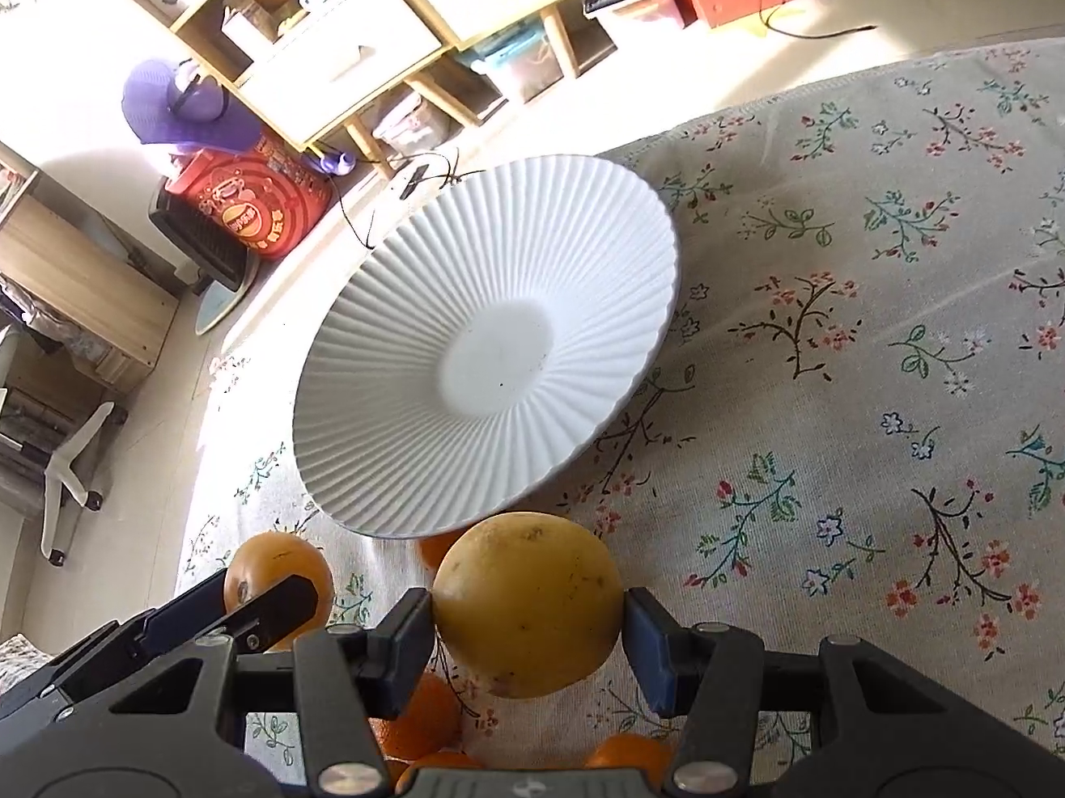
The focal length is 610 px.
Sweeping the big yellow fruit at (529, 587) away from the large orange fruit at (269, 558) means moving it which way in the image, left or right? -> Right.
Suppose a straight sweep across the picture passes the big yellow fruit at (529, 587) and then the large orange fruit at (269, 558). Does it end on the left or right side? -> Left.
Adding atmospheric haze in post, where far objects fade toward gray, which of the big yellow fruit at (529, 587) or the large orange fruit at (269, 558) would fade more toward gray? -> The large orange fruit.
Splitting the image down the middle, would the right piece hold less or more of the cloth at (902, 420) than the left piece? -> More.
